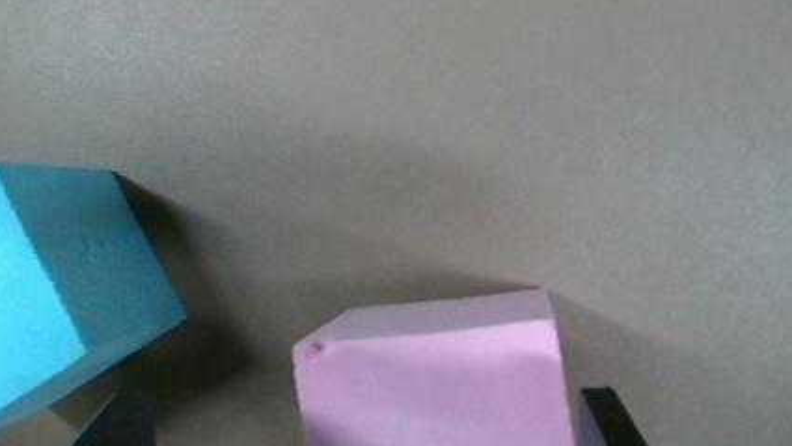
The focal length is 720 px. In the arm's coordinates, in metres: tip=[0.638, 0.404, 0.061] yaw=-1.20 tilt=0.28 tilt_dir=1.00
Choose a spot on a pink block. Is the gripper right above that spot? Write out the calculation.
Pink block: at (436, 420)
Spot straight below the gripper: (372, 391)
Gap right in the picture: about 0.015 m
Gap up in the picture: about -0.006 m
Picture right, in the arm's axes = (cos(yaw), sin(yaw)) = (cos(-1.20), sin(-1.20)) = (0.362, -0.932)
Picture up, in the arm's axes = (-sin(yaw), cos(yaw)) = (0.932, 0.362)
Move = gap right * picture right + gap up * picture up = 0.015 * (0.362, -0.932) + (-0.006) * (0.932, 0.362) = (0.000, -0.016) m
New position = tip + move = (0.638, 0.404) + (0.000, -0.016) = (0.638, 0.388) m
Length of the move = sqrt(0.000^2 + (-0.016)^2) = 0.016 m
Lined up (within 0.02 m)? 0.016 < 0.02, so yes
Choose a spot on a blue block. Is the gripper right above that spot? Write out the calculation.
Blue block: at (23, 282)
Spot straight below the gripper: (372, 391)
Gap right in the picture: about -0.093 m
Gap up in the picture: about 0.025 m
Picture right, in the arm's axes = (cos(yaw), sin(yaw)) = (cos(-1.20), sin(-1.20)) = (0.362, -0.932)
Picture up, in the arm's axes = (-sin(yaw), cos(yaw)) = (0.932, 0.362)
Move = gap right * picture right + gap up * picture up = -0.093 * (0.362, -0.932) + 0.025 * (0.932, 0.362) = (-0.010, 0.096) m
New position = tip + move = (0.638, 0.404) + (-0.010, 0.096) = (0.628, 0.500) m
Length of the move = sqrt((-0.010)^2 + 0.096^2) = 0.097 m
Lined up (within 0.02 m)? 0.097 >= 0.02, so no
